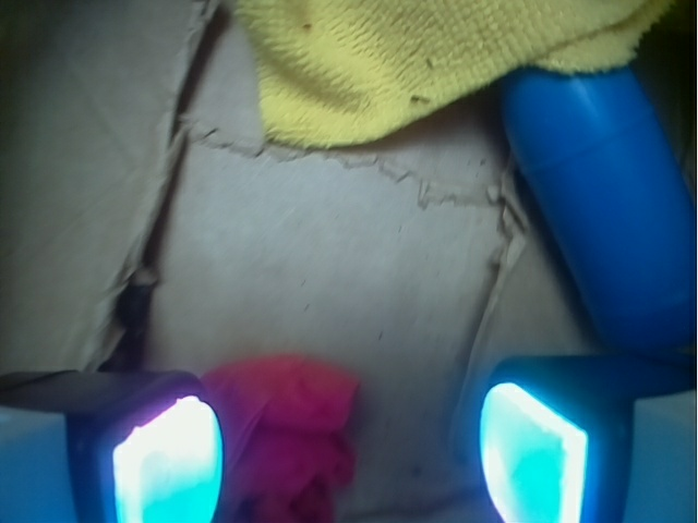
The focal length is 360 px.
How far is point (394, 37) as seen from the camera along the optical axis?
0.294ft

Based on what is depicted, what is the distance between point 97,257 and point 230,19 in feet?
0.290

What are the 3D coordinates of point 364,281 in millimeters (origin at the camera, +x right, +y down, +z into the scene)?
(10, 5, 112)

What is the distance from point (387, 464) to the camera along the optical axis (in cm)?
11.0

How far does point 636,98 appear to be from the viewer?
0.243 ft

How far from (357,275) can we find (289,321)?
0.084 feet

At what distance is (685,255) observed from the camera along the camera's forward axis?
7.5 centimetres

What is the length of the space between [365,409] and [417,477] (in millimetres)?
27

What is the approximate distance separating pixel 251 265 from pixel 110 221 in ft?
0.157

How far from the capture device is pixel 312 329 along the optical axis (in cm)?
11.3

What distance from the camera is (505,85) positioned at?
0.281 ft

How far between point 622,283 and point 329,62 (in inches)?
3.63

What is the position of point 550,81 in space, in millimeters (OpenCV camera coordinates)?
(49, -42, 77)

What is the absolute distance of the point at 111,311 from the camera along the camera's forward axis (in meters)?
0.096

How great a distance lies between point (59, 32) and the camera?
0.115 meters

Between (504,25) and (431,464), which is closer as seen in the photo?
(504,25)

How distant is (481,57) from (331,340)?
8.6 centimetres

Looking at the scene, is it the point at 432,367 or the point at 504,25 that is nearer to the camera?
the point at 504,25

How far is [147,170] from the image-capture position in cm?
11.1

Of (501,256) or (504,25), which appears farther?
(501,256)

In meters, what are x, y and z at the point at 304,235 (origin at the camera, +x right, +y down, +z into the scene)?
(-0.008, -0.009, 0.113)
